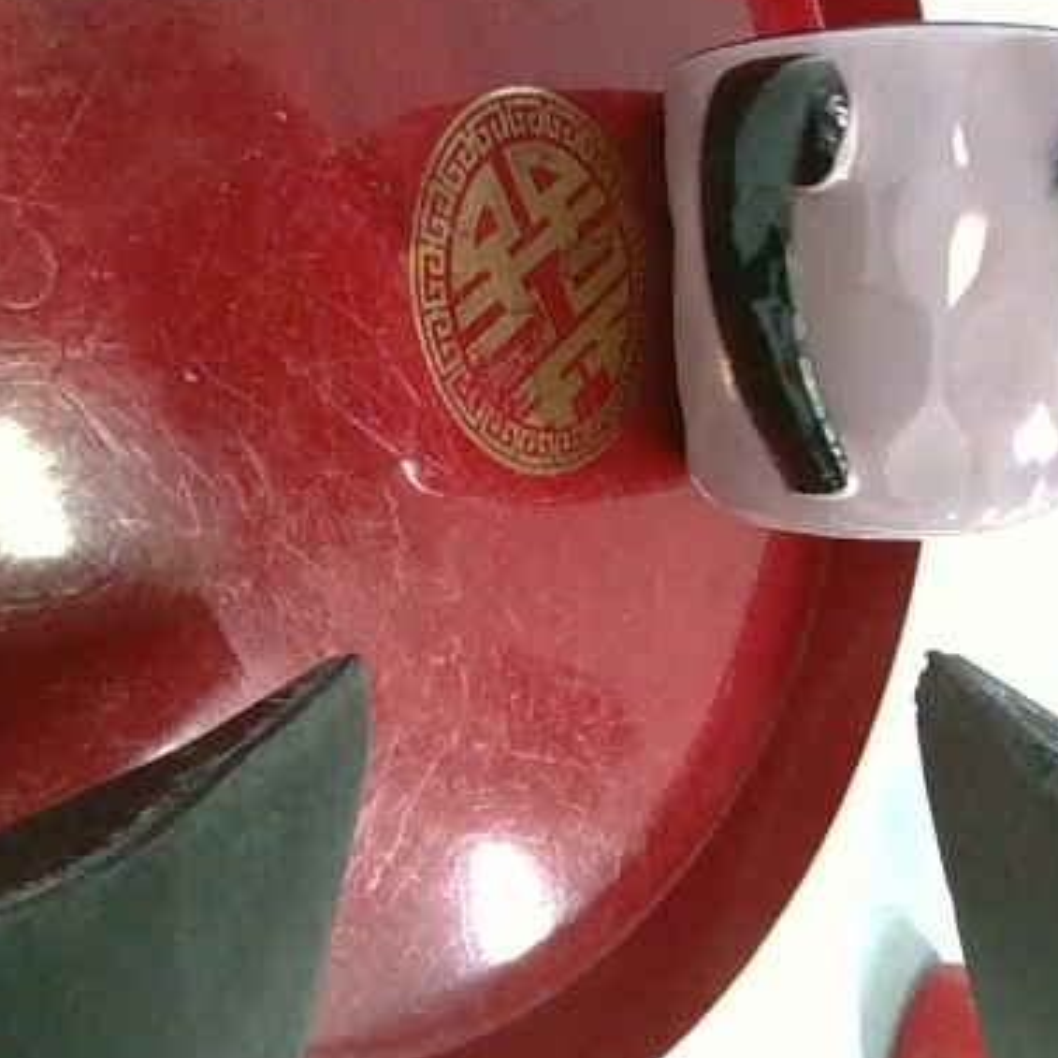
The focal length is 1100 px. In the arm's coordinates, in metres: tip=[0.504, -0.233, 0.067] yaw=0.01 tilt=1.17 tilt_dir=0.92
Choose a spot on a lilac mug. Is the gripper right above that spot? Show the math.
Lilac mug: pixel (891, 273)
Where the gripper would land: (395, 650)
Offset right in the image ~ 0.048 m
Offset up in the image ~ 0.061 m
Image right, in the arm's axes = (cos(yaw), sin(yaw)) = (cos(0.01), sin(0.01)) = (1.000, 0.010)
Image up, in the arm's axes = (-sin(yaw), cos(yaw)) = (-0.010, 1.000)
Move = offset right * image right + offset up * image up = 0.048 * (1.000, 0.010) + 0.061 * (-0.010, 1.000) = (0.047, 0.061) m
New position = tip + move = (0.504, -0.233) + (0.047, 0.061) = (0.551, -0.172) m
Length of the move = sqrt(0.047**2 + 0.061**2) = 0.077 m
Lined up (within 0.02 m)? 0.077 >= 0.02, so no
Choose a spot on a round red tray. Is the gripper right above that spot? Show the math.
Round red tray: pixel (211, 231)
Where the gripper would land: (395, 650)
Offset right in the image ~ -0.033 m
Offset up in the image ~ 0.061 m
Image right, in the arm's axes = (cos(yaw), sin(yaw)) = (cos(0.01), sin(0.01)) = (1.000, 0.010)
Image up, in the arm's axes = (-sin(yaw), cos(yaw)) = (-0.010, 1.000)
Move = offset right * image right + offset up * image up = -0.033 * (1.000, 0.010) + 0.061 * (-0.010, 1.000) = (-0.034, 0.061) m
New position = tip + move = (0.504, -0.233) + (-0.034, 0.061) = (0.470, -0.172) m
Length of the move = sqrt((-0.034)**2 + 0.061**2) = 0.070 m
Lined up (within 0.02 m)? 0.070 >= 0.02, so no
